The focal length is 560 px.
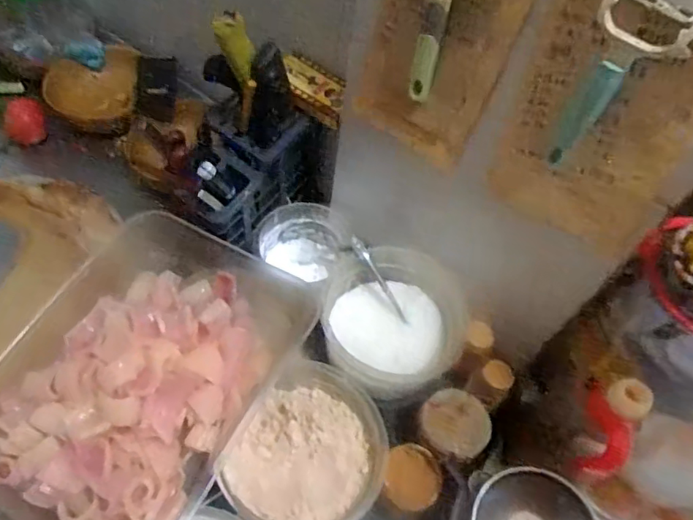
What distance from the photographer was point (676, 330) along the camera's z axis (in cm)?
57.8

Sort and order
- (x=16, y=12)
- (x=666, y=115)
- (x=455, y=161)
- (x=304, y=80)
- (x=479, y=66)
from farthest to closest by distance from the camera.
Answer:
(x=16, y=12), (x=304, y=80), (x=455, y=161), (x=479, y=66), (x=666, y=115)

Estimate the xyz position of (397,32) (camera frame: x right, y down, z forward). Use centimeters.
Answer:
(4.7, -21.7, 53.6)

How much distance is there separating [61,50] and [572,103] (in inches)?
34.48

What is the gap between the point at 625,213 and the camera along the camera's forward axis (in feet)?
1.695

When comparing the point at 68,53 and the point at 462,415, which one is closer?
the point at 462,415

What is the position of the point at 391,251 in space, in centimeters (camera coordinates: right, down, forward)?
(5.8, -1.3, 76.9)

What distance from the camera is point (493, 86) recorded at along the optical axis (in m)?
0.515

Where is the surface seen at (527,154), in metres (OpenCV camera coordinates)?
(0.165, -0.098, 0.540)

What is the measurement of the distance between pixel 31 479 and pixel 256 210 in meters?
0.409

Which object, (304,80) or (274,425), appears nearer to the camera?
(274,425)

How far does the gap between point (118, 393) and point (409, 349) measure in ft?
1.250

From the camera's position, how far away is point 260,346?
63.1 centimetres

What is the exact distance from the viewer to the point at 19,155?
2.924 feet

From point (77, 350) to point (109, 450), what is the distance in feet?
0.369

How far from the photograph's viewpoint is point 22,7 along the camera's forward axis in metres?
0.899

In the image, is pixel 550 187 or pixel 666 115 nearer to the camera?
pixel 666 115

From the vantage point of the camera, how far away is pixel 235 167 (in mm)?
701

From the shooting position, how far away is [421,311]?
76.9 centimetres

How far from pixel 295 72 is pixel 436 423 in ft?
1.505

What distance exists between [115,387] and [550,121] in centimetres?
47.6

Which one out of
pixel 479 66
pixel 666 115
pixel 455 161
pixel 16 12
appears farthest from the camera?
pixel 16 12

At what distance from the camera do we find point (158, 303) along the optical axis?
0.608 meters
